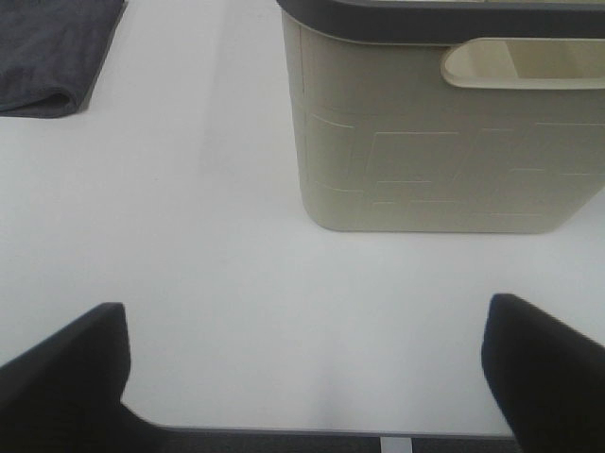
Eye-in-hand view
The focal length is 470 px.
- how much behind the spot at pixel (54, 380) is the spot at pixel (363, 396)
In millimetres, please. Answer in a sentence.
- The depth gap between the spot at pixel (54, 380) and the farther spot at pixel (363, 396) is 234mm.
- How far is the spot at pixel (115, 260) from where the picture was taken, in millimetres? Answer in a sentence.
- Measured from the camera, the spot at pixel (115, 260) is 375mm away.
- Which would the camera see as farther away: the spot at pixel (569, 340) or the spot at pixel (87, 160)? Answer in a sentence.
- Out of the spot at pixel (569, 340) and the spot at pixel (87, 160), the one further from the camera is the spot at pixel (87, 160).
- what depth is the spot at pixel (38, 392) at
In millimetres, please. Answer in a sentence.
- Relative to the camera, the spot at pixel (38, 392) sits at a depth of 81mm.
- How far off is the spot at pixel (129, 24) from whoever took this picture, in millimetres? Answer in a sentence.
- The spot at pixel (129, 24) lies at roughly 532mm from the camera.
